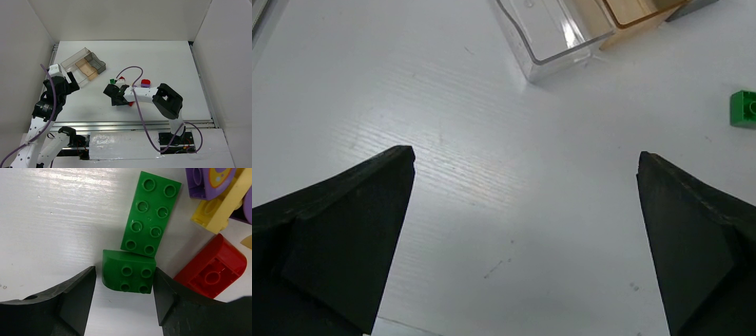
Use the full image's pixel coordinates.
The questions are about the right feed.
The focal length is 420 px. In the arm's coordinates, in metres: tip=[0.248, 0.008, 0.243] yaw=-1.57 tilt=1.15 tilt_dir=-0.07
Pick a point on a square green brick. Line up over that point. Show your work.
Square green brick: at (751, 107)
Going straight down, the gripper lands at: (492, 198)
Offset right in the picture ≈ 0.254 m
Offset up in the picture ≈ 0.092 m
Picture right, in the arm's axes = (cos(yaw), sin(yaw)) = (cos(-1.57), sin(-1.57)) = (0.001, -1.000)
Picture up, in the arm's axes = (-sin(yaw), cos(yaw)) = (1.000, 0.001)
Move = offset right × picture right + offset up × picture up = 0.254 × (0.001, -1.000) + 0.092 × (1.000, 0.001) = (0.092, -0.254) m
Goal = tip + move = (0.248, 0.008) + (0.092, -0.254) = (0.340, -0.246) m
Length of the move = √(0.092² + (-0.254)²) = 0.270 m
Lined up before moving (within 0.02 m)? 0.270 ≥ 0.02, so no
